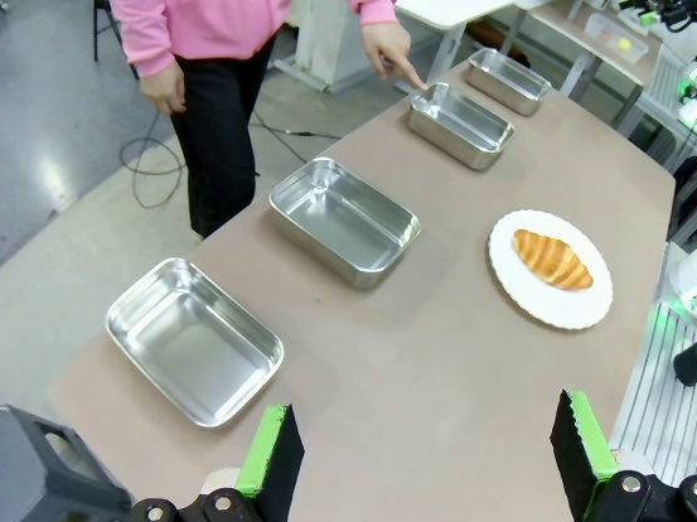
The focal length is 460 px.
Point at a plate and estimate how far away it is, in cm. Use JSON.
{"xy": [561, 308], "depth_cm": 65.7}
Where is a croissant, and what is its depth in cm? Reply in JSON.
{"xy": [550, 257], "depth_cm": 68.2}
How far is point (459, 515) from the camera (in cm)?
46.8
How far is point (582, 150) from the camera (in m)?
0.96
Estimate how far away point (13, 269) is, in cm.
127.1
